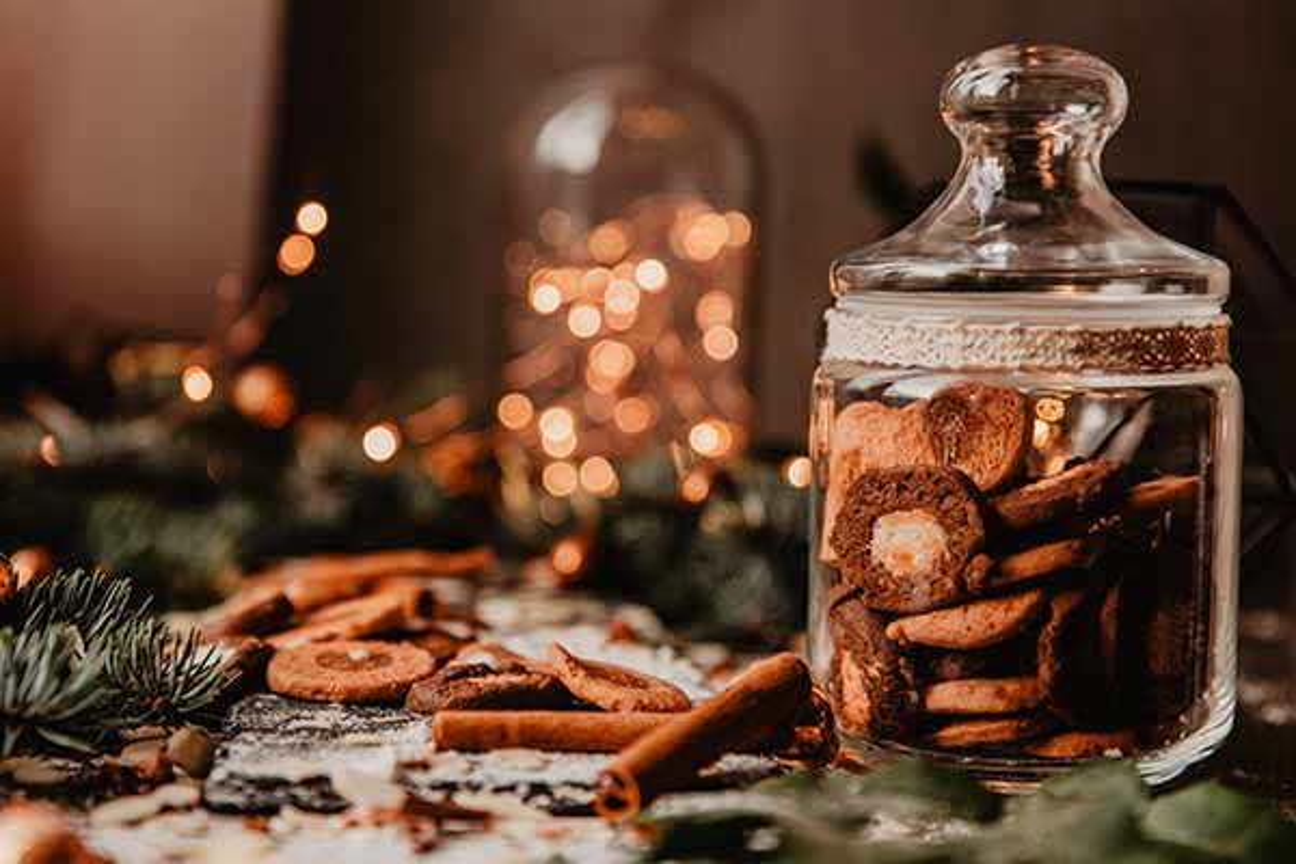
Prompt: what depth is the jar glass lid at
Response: 641 mm.

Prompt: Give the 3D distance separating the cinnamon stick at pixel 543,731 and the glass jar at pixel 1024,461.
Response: 140 mm

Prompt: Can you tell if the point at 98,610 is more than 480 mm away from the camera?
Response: Yes

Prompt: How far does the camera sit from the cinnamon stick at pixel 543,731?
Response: Estimated at 621 mm.

